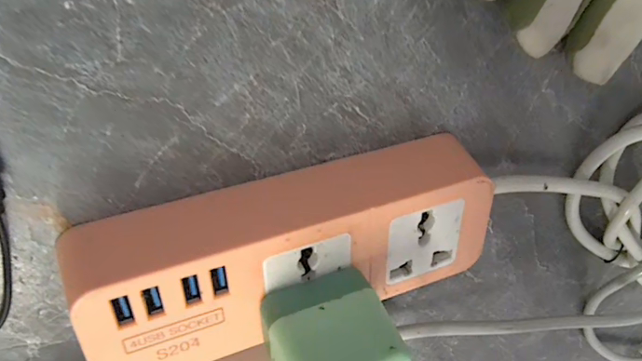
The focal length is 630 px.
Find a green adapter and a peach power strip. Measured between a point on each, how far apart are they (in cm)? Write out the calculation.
Green adapter: pixel (339, 354), depth ≈ 20.8 cm
Peach power strip: pixel (171, 274), depth ≈ 20.0 cm
Offset in the image plane ≈ 5.8 cm
Depth offset = 20.8 − 20.0 = 0.8 cm
Distance = √(offset in the image plane² + depth offset²) = √(5.8² + 0.8²) = 5.9 cm
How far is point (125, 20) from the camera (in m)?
0.177
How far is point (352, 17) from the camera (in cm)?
21.0
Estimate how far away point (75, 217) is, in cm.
20.5
